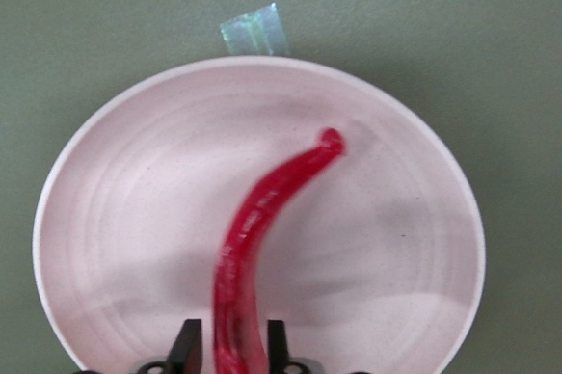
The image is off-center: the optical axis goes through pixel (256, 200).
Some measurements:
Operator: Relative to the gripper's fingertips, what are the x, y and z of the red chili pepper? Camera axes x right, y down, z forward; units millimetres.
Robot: [5, -34, 4]
